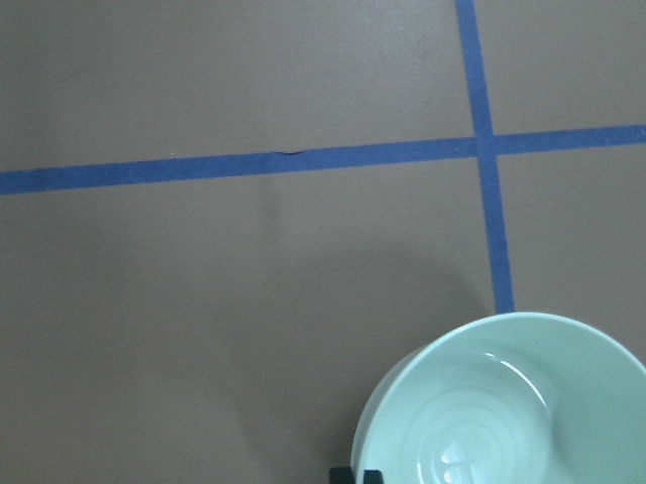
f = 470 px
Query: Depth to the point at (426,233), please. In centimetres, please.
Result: 22.3cm
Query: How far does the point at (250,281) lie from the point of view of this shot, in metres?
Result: 0.211m
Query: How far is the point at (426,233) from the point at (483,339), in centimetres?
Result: 5.5cm
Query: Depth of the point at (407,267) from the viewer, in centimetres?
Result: 22.1cm
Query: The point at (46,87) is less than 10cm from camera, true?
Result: no
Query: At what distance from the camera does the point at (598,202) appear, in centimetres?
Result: 23.5cm
